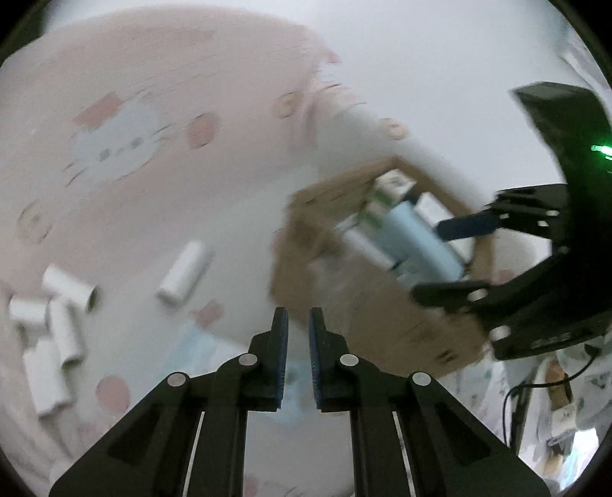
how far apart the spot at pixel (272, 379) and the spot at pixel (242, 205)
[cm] 43.1
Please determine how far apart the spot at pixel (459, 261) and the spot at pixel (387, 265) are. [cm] 13.0
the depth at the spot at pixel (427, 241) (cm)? 33.2
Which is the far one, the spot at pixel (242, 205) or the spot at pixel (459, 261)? spot at pixel (242, 205)
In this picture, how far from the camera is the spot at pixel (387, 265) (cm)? 39.3
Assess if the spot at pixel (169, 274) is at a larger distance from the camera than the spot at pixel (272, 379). Yep
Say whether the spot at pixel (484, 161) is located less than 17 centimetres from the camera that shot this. Nope
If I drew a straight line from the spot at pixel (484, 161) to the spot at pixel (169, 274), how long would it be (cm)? 64.4
